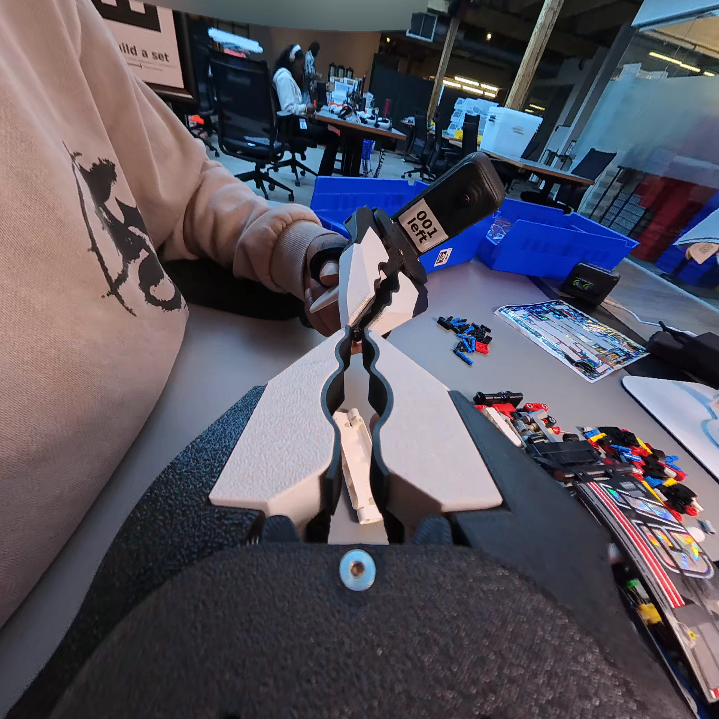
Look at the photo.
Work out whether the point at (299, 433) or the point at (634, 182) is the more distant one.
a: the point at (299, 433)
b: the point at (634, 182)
b: the point at (634, 182)
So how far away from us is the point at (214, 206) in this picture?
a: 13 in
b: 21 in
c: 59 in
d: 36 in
a: 13 in
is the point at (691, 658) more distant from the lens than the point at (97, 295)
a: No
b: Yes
a: No
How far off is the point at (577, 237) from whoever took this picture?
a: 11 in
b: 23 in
b: 23 in
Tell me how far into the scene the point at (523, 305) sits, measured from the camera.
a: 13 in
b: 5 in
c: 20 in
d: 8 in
c: 20 in
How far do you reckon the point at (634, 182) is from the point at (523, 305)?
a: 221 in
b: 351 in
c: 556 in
a: 221 in
